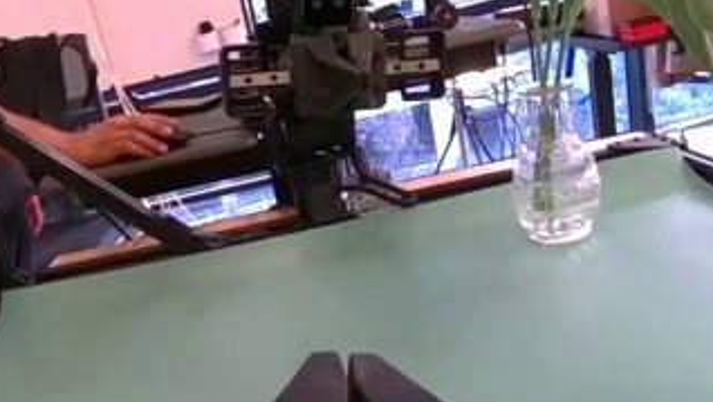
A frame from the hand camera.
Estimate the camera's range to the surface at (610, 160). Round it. 33 in
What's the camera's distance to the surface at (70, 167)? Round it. 29 in
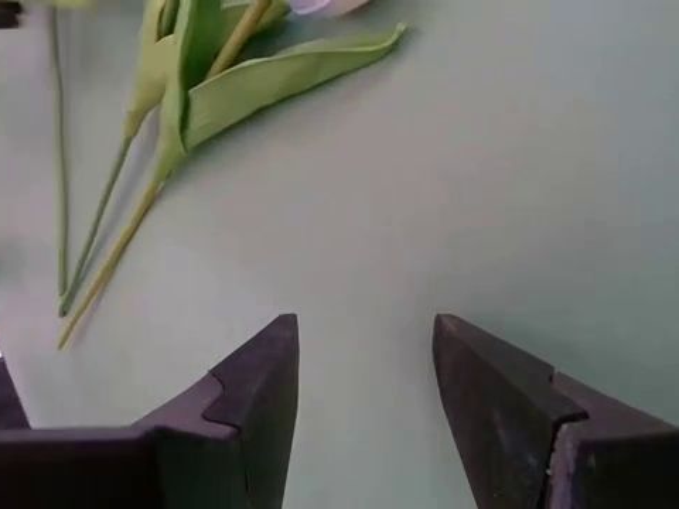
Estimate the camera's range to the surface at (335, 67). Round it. 5 in
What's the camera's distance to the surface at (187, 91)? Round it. 6 in
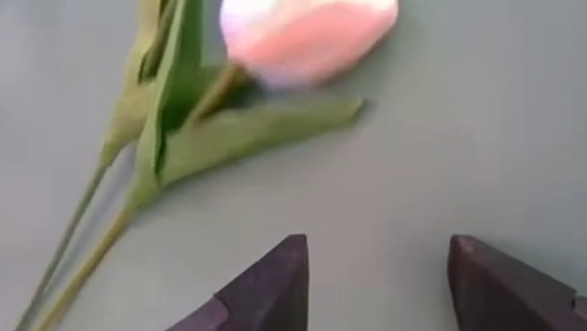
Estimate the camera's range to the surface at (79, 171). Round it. 10 in
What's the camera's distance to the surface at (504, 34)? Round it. 4 in
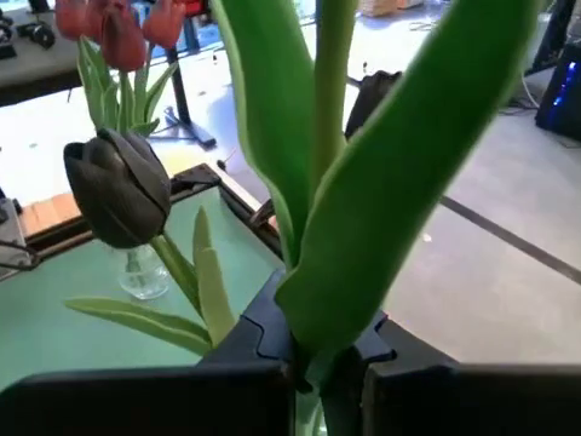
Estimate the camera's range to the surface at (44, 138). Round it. 99 in
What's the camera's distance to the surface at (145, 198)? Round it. 6 in
